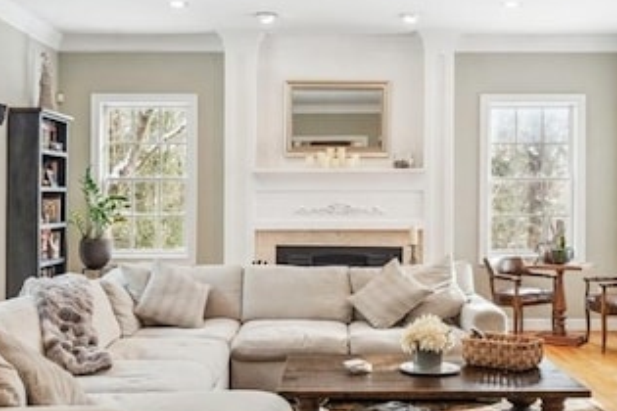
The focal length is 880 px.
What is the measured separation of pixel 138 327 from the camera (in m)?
5.50

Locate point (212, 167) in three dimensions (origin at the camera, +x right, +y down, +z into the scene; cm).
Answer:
(-92, -37, 845)

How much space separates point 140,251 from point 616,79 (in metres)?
4.88

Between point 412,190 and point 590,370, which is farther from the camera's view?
point 412,190

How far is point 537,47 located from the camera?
8382 mm

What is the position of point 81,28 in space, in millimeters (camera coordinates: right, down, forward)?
(-2100, -1637, 8182)

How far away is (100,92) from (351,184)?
102 inches

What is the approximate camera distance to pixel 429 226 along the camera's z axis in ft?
26.8

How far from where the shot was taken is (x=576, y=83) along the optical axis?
8.40 meters

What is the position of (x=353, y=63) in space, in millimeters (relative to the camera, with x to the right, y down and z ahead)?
(428, -1343, 8337)

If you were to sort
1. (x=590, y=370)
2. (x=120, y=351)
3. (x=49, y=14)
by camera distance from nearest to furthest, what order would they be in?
(x=120, y=351) < (x=590, y=370) < (x=49, y=14)

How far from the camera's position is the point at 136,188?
8554 mm

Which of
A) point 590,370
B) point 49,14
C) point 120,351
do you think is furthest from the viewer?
point 49,14

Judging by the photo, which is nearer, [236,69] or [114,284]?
[114,284]

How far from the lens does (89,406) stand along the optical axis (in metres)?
2.86

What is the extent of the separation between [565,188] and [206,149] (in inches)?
137

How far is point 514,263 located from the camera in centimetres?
767

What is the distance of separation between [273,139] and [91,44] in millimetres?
1985

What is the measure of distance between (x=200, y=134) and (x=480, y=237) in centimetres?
286

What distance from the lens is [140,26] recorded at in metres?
8.06

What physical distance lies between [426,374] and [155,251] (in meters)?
4.87

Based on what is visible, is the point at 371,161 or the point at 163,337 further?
the point at 371,161

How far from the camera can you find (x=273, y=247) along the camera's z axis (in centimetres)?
825
